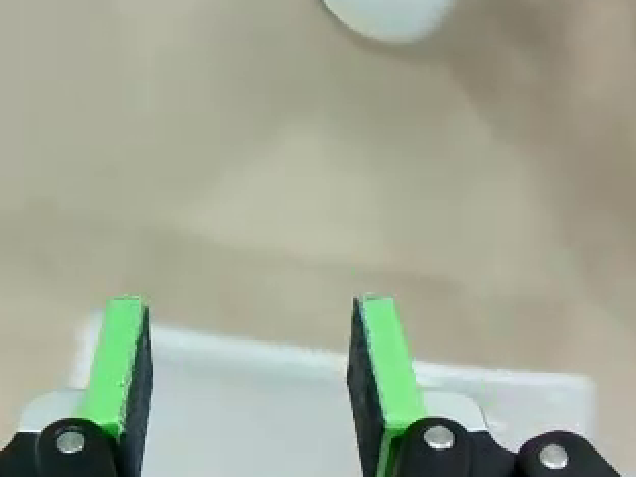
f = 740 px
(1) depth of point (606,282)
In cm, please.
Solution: approx. 52 cm
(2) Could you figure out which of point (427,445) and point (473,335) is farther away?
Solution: point (473,335)
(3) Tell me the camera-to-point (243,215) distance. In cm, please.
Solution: approx. 43 cm
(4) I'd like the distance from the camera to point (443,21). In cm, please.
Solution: approx. 49 cm
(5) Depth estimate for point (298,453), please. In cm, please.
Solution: approx. 43 cm
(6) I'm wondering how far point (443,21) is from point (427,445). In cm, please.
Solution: approx. 42 cm
